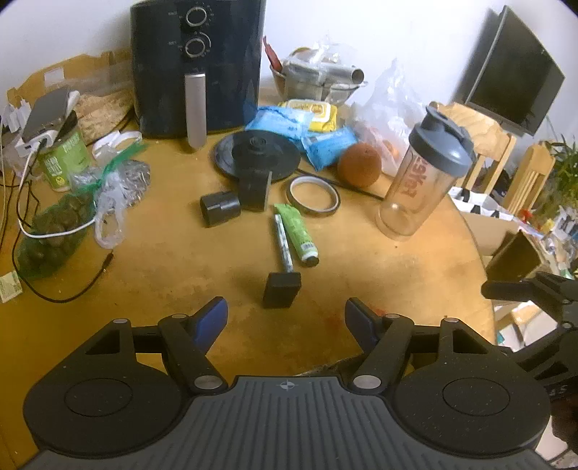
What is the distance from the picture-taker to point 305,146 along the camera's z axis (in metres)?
0.422

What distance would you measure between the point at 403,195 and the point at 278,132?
0.778ft

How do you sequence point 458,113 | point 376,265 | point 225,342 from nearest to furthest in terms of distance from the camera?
point 225,342
point 376,265
point 458,113

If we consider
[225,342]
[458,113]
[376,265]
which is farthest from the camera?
[458,113]

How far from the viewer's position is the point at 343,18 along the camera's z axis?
2.002ft

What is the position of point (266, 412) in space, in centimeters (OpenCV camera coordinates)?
(-0.6, 3.8, 5.2)

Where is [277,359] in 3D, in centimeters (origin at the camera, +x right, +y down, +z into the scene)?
(-1.3, 11.1, 24.3)

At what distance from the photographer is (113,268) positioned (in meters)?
0.261

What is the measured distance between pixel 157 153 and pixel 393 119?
382 millimetres

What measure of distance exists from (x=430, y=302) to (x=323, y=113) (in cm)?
37.4

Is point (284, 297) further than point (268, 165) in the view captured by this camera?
No

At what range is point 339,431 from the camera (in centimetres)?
4.6

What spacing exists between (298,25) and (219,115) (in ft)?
1.607

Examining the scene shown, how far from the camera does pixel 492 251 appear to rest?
2.055 ft

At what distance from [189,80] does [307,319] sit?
0.342m

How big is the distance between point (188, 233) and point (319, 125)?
307 mm

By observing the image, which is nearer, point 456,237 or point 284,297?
point 284,297

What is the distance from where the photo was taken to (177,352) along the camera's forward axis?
0.238 ft

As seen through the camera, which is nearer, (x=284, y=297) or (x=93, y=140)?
(x=284, y=297)

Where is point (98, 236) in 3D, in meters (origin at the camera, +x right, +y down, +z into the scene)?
(-0.236, -0.009, 0.270)

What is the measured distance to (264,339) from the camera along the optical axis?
0.252 metres

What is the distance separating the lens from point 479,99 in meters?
0.952

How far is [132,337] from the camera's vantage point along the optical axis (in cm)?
7.6
